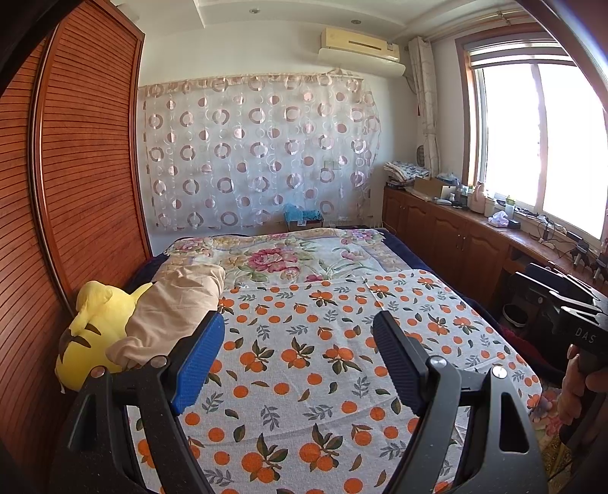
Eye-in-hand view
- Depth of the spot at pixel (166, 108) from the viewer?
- That's 4.9 ft.
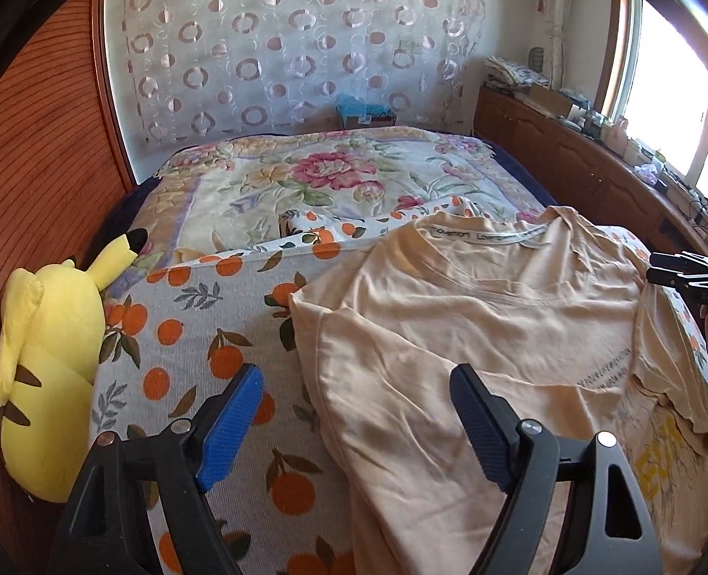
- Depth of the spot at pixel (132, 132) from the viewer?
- That's 4.0 ft.
